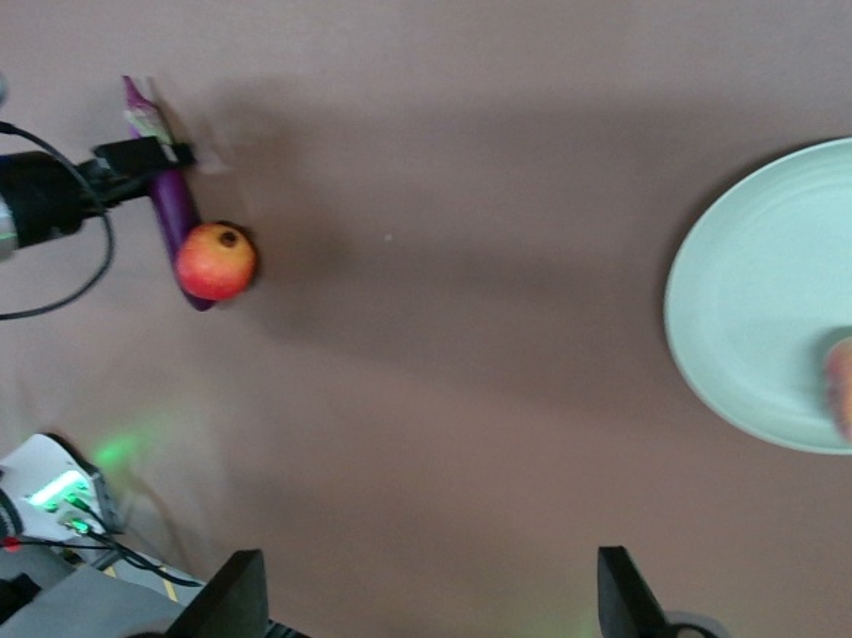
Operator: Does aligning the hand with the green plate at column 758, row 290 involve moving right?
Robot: yes
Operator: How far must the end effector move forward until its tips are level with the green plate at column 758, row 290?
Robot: Roughly 0.255 metres.
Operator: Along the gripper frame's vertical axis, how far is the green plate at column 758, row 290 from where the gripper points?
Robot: Up 0.075 metres.
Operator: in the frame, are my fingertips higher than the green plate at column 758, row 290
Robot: No.
